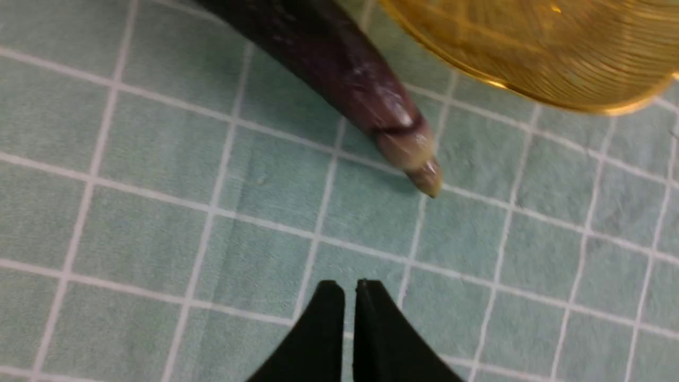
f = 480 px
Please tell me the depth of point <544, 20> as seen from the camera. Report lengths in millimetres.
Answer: 252 mm
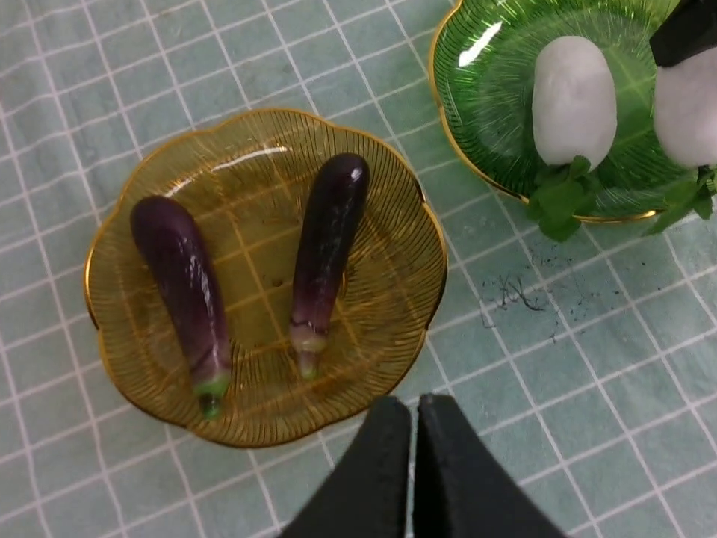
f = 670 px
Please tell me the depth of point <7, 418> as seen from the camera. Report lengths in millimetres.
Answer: 494 mm
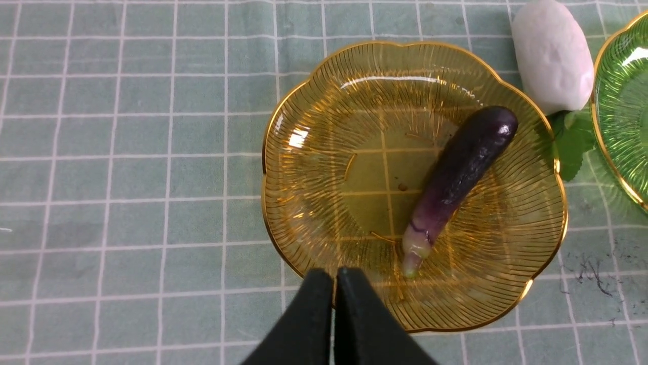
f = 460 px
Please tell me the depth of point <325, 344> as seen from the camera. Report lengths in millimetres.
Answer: 84 mm
